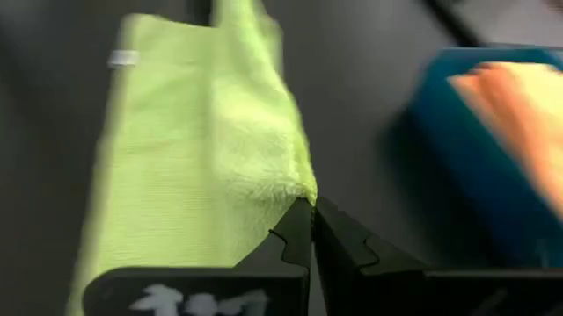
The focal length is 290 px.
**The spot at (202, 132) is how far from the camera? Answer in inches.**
9.6

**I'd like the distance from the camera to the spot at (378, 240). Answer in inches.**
2.7

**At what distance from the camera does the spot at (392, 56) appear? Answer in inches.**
14.8

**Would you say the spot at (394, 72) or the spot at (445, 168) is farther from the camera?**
spot at (394, 72)

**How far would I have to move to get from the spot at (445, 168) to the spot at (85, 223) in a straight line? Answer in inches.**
12.0

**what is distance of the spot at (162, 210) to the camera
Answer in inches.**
8.0

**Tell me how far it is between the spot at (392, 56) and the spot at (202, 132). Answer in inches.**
10.9

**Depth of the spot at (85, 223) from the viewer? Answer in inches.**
7.4

